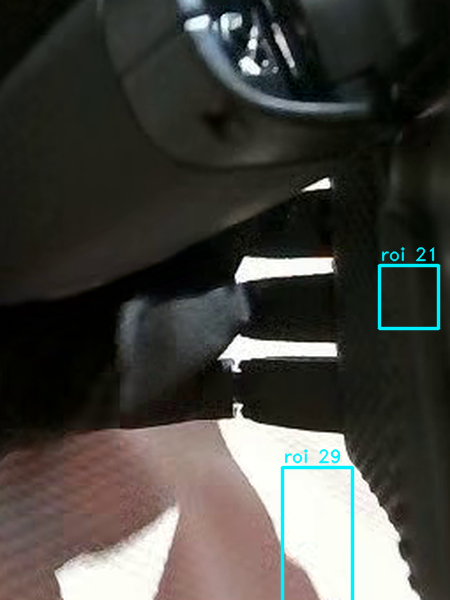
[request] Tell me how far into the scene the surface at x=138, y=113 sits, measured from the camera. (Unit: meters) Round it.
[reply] 0.05 m.
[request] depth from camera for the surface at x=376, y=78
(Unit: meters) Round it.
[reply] 0.05 m.
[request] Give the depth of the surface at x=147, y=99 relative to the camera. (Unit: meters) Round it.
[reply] 0.05 m.
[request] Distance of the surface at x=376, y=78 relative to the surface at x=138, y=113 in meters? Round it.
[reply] 0.02 m.
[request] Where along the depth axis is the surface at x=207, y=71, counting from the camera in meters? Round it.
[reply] 0.05 m.
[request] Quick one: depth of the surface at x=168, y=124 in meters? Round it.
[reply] 0.05 m.
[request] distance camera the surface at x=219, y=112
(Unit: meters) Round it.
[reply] 0.05 m.
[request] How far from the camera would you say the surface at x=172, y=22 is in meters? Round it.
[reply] 0.05 m.
